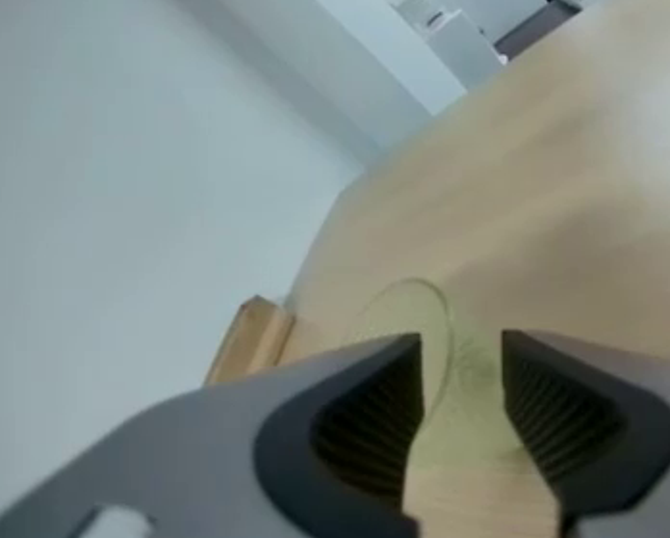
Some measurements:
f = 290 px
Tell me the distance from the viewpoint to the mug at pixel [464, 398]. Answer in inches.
about 7.2 in
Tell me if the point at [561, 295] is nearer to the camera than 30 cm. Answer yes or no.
yes
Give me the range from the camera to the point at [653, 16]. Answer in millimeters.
about 105 mm
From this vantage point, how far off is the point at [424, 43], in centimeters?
about 95.1 cm
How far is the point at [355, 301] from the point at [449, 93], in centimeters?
about 98.6 cm
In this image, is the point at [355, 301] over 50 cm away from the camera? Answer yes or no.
no
